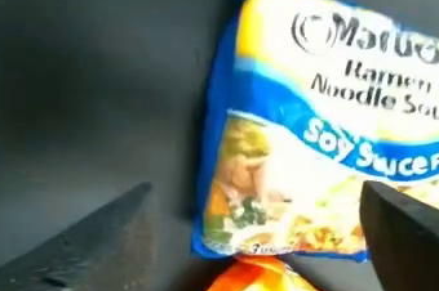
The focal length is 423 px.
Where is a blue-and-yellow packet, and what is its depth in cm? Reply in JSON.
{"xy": [344, 129], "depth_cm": 15.9}
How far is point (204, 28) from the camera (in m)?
0.173
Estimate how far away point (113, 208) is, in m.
0.087
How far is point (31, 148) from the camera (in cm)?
16.0
